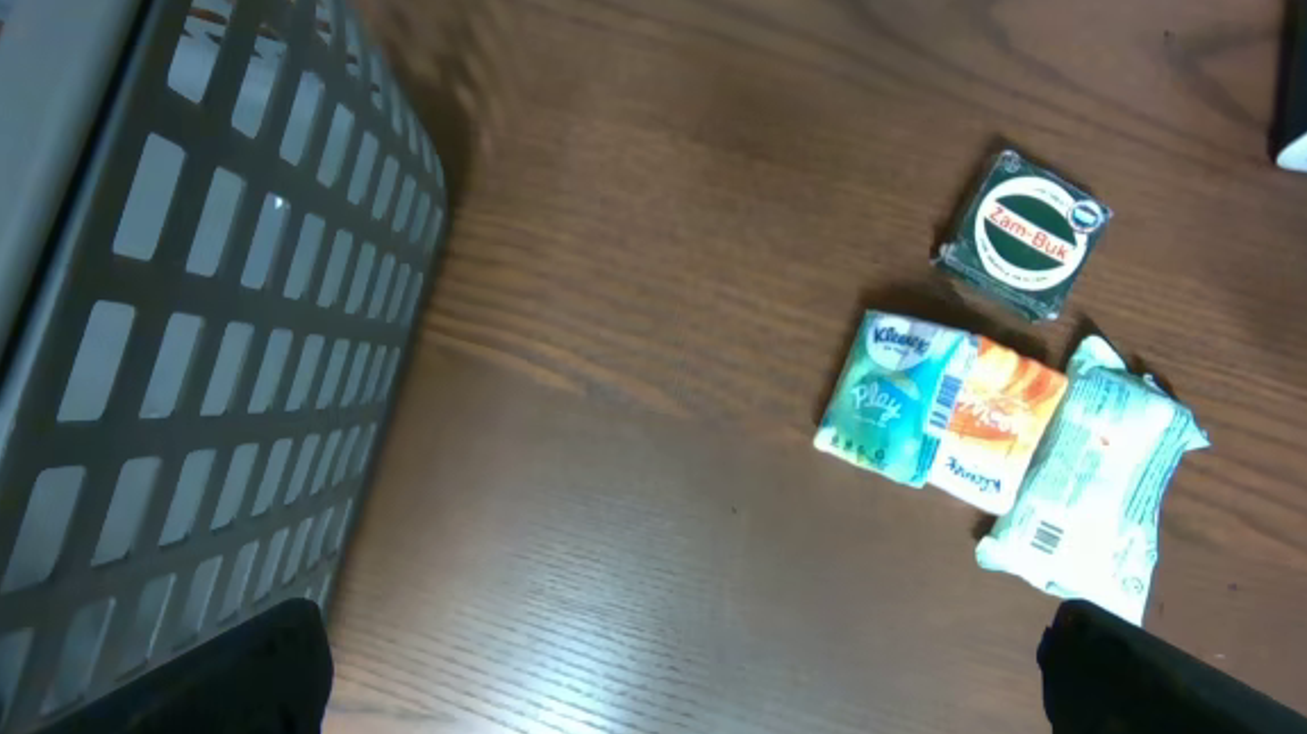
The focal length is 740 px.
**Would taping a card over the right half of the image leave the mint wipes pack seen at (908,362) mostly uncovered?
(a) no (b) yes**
a

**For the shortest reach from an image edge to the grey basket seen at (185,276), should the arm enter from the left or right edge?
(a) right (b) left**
b

